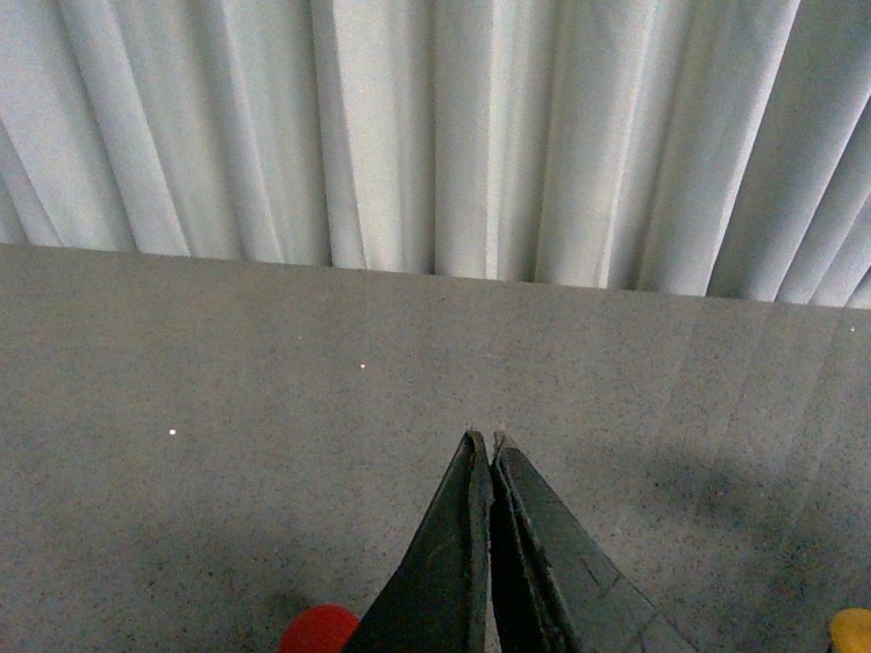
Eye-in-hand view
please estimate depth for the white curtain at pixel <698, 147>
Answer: 22.3 in
